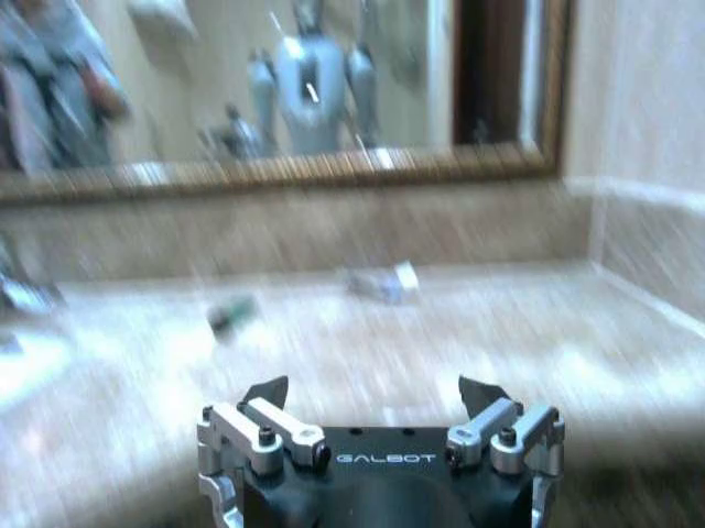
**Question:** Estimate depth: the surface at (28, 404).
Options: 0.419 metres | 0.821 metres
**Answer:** 0.419 metres

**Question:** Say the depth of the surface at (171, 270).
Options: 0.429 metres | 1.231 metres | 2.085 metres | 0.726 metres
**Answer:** 0.726 metres

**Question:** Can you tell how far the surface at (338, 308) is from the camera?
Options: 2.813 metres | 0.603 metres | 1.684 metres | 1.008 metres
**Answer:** 0.603 metres

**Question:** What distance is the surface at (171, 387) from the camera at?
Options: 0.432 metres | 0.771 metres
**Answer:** 0.432 metres

